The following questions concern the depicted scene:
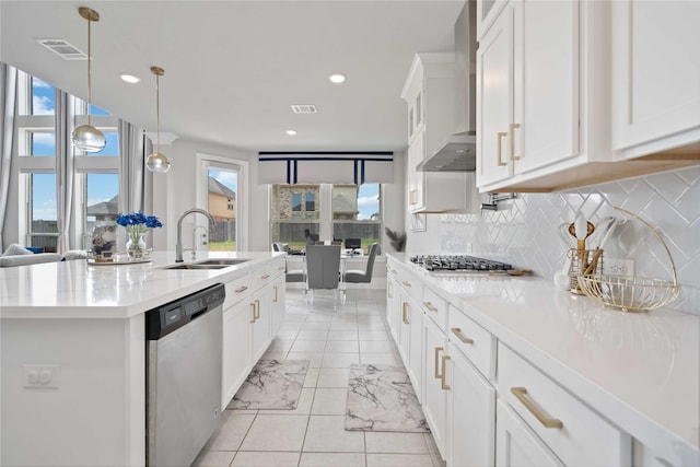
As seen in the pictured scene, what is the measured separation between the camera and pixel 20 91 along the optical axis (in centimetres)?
646

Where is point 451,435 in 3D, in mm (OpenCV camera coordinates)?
(420, 840, 1385)

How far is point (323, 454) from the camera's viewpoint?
1.73 m

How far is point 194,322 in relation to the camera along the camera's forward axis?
1.51m

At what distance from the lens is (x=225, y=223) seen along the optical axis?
6.32 metres

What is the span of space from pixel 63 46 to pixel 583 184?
3821mm

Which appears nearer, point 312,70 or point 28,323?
point 28,323

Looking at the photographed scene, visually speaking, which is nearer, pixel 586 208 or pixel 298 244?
pixel 586 208

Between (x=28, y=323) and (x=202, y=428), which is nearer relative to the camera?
(x=28, y=323)

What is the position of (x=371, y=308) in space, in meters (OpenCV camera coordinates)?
(0.32, 1.11, 4.93)

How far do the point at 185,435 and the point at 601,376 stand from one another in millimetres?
1554

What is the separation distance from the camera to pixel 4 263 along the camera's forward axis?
365cm

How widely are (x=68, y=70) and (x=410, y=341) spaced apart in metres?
3.94

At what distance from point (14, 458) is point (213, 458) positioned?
2.71 ft

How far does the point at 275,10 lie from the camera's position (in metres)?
2.26

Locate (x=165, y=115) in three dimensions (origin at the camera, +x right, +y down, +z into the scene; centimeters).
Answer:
(-245, -157, 443)

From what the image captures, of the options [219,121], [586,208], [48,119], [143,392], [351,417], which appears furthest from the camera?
[48,119]

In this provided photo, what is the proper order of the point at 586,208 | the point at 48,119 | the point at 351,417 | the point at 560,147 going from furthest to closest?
1. the point at 48,119
2. the point at 351,417
3. the point at 586,208
4. the point at 560,147

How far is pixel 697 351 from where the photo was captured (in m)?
0.69

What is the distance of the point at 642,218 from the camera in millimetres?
1136

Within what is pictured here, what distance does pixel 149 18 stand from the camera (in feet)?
7.76

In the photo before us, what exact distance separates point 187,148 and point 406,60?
4302mm

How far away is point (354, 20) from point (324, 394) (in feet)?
8.70
